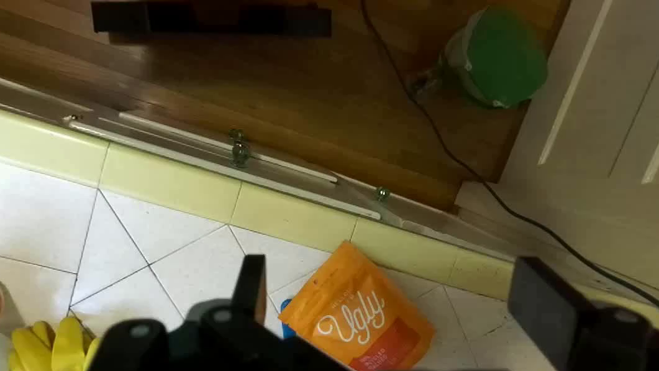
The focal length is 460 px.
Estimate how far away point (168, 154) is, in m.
0.569
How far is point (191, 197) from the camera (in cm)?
54.7
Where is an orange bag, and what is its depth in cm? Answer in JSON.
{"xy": [351, 314], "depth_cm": 55.6}
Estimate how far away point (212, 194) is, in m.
0.552
